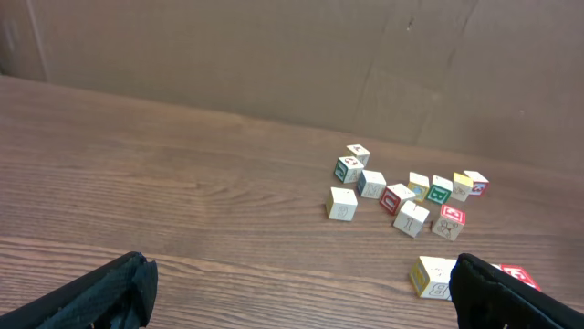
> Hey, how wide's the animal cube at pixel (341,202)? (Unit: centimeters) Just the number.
3.6
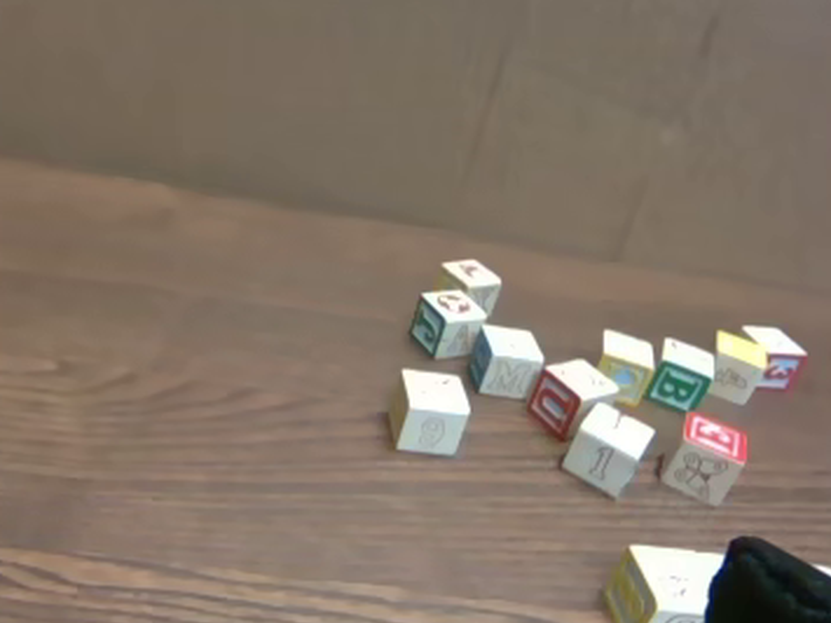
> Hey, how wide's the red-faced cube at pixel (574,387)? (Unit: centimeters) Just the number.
4.0
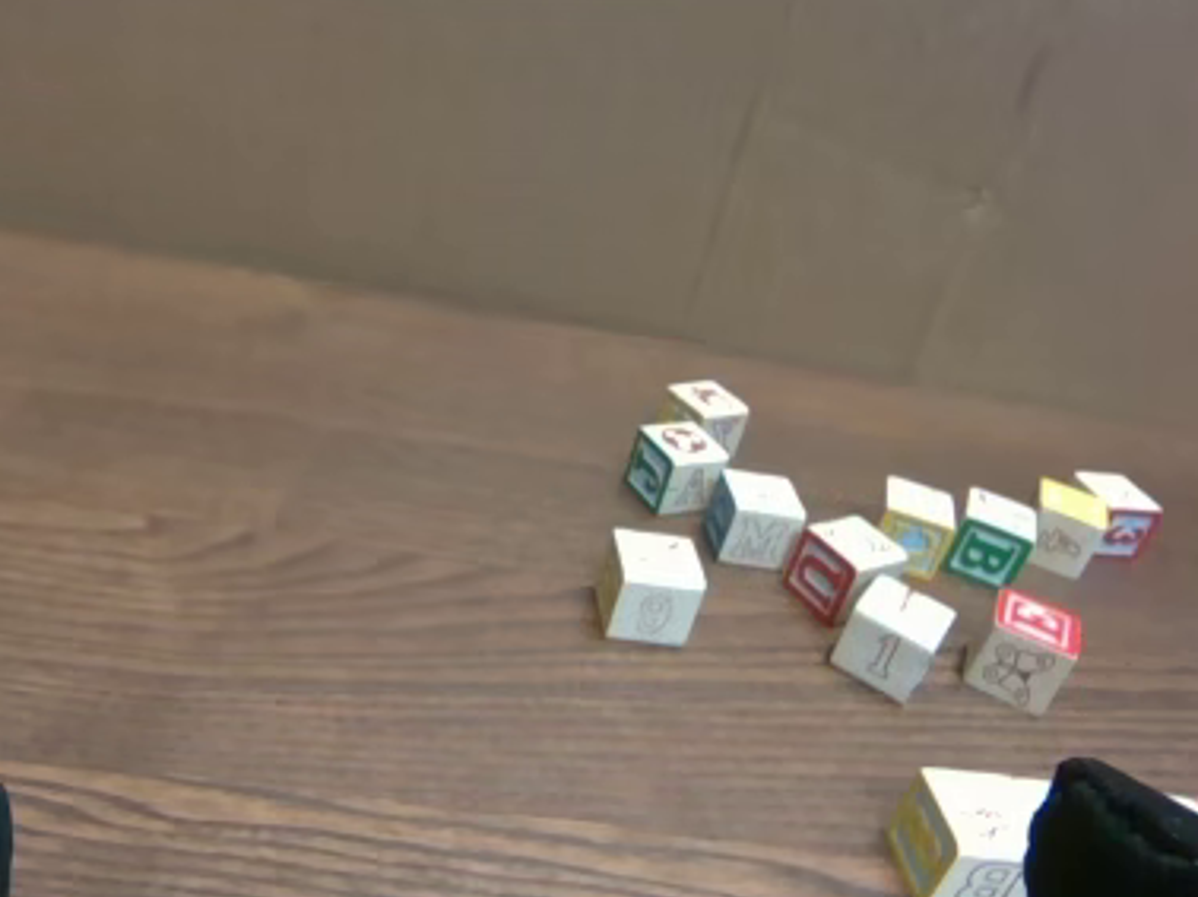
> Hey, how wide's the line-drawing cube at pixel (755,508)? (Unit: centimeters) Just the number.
3.7
